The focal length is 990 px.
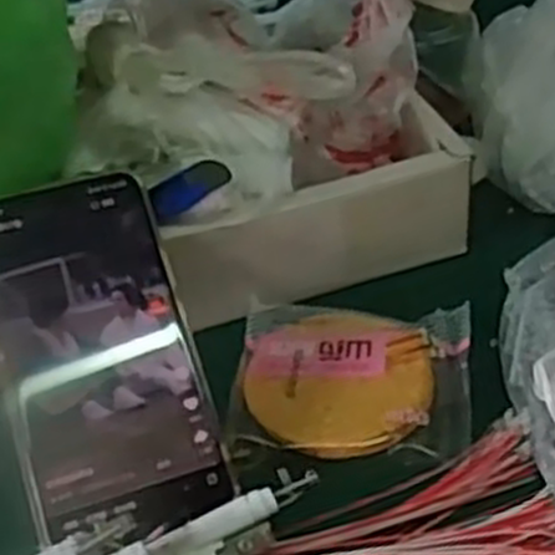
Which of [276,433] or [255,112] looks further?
[255,112]

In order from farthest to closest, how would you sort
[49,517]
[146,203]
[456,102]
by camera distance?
1. [456,102]
2. [146,203]
3. [49,517]

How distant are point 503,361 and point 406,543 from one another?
0.12 meters

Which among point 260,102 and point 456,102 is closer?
point 260,102

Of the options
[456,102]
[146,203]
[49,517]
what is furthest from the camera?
[456,102]

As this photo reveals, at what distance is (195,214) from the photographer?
0.47 meters

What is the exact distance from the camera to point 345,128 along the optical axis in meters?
0.53

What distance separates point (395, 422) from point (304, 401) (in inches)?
1.70

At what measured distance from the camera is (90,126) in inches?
19.39

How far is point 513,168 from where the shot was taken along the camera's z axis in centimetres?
55.9

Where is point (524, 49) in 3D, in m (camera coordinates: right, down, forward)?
(0.147, -0.136, 0.579)

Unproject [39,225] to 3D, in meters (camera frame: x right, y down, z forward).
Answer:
(-0.104, -0.023, 0.443)

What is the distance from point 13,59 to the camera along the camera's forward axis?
41.1 centimetres

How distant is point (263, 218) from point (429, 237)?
0.10 meters

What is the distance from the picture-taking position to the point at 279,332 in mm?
484

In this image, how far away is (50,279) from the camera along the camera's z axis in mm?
434

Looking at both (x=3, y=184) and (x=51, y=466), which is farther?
(x=3, y=184)

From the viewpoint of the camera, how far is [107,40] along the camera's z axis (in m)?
0.50

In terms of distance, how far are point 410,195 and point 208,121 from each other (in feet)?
0.36

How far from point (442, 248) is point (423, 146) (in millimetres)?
57

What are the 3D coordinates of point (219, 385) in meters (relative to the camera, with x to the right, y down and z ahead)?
(-0.026, 0.049, 0.459)

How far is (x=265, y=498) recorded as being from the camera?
377mm

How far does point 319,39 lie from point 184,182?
0.20 metres
